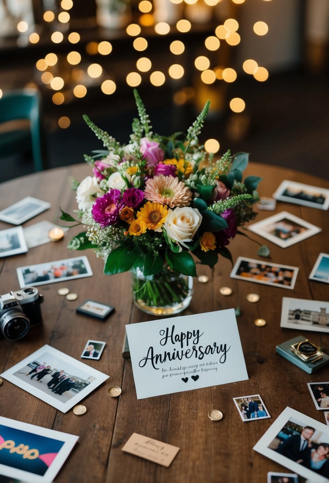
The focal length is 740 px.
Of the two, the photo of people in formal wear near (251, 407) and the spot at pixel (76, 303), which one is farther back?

the spot at pixel (76, 303)

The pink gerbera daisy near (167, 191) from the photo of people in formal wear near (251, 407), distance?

0.39 meters

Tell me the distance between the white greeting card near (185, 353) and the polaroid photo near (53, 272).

0.40 meters

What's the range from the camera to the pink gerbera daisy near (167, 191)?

1.26 meters

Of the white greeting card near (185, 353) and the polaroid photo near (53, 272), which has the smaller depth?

the white greeting card

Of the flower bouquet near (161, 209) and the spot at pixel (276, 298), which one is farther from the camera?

the spot at pixel (276, 298)

